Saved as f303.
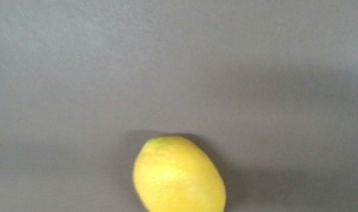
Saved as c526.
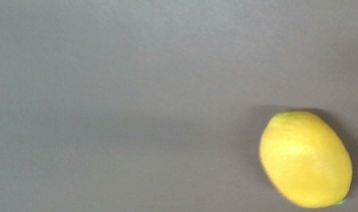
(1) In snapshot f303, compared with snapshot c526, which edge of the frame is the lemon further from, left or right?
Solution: Right
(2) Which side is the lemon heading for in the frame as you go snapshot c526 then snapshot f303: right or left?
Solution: Left
